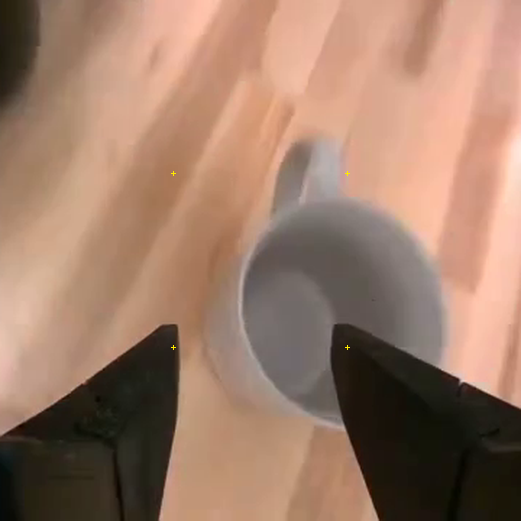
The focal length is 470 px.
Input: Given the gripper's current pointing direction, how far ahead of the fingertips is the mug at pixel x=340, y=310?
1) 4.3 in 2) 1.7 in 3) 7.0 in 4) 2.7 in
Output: 3
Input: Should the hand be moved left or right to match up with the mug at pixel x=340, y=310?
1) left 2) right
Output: 2
